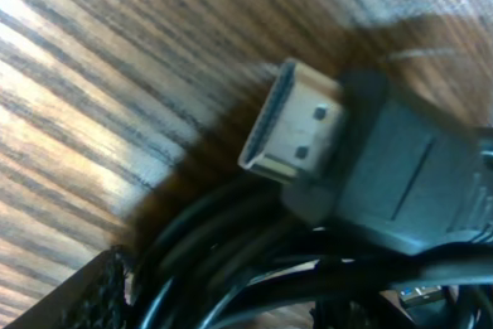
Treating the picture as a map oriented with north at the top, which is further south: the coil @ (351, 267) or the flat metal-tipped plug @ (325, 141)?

the coil

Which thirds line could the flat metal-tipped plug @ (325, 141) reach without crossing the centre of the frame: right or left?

right

